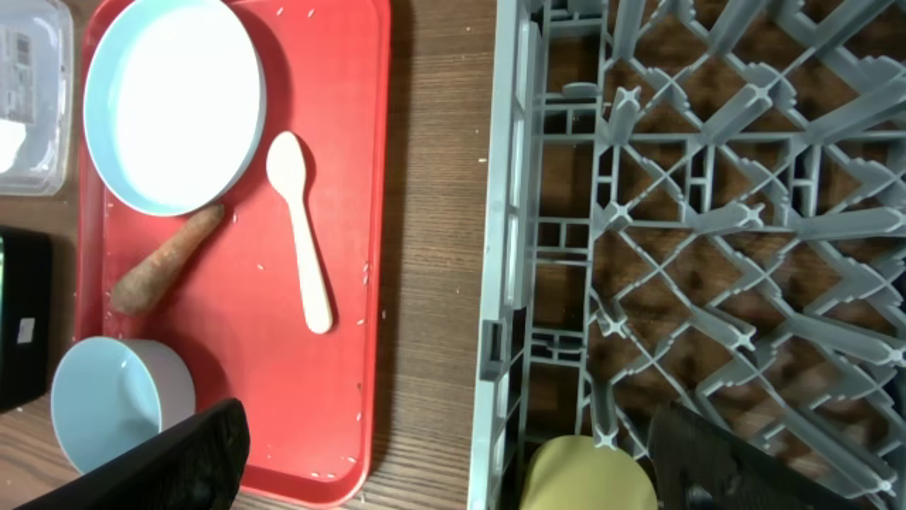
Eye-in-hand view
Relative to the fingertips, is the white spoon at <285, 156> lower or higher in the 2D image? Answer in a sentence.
In the 2D image, the white spoon at <285, 156> appears higher than the fingertips.

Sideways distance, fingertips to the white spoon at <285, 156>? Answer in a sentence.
The left/right gap between the gripper fingers and the white spoon measures 129 millimeters to the left.

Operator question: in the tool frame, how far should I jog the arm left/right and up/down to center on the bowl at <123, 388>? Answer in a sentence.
The in-plane displacement from the gripper axis to the bowl at <123, 388> amounts to 297 millimeters to the left and 212 millimeters down.

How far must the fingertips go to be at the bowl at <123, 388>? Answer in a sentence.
The bowl at <123, 388> sits 443 millimeters from the gripper's fingertips.

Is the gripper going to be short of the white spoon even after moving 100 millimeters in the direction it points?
Yep.

